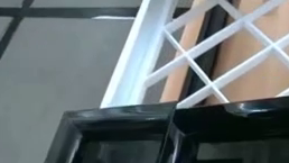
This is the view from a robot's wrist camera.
How far off is the surface at <109, 68> from whoever took this picture? Roughly 157 cm
Which one is closer up, the surface at <209, 13> or the surface at <121, 21>? The surface at <209, 13>
I'd like to know which is nearer the camera: the surface at <6, 135> or the surface at <131, 6>. The surface at <6, 135>
Depth reading at the surface at <91, 69>? Roughly 160 cm
What depth would a depth sensor at the camera report for the surface at <36, 110>? Roughly 154 cm
